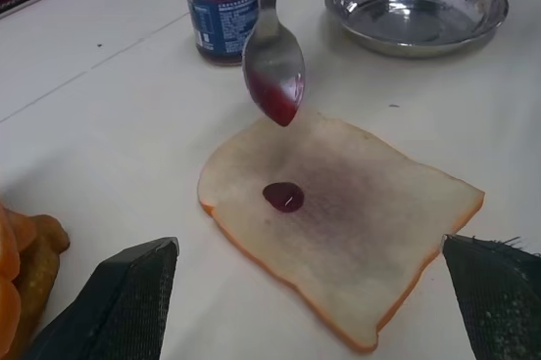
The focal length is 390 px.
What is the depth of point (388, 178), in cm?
20.7
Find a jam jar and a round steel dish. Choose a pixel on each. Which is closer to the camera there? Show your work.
Jam jar: at (219, 19), depth: about 27.8 cm
Round steel dish: at (417, 10), depth: about 33.0 cm
Depths: 27.8 < 33.0
Answer: jam jar
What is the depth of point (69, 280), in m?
0.199
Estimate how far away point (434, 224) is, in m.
0.189
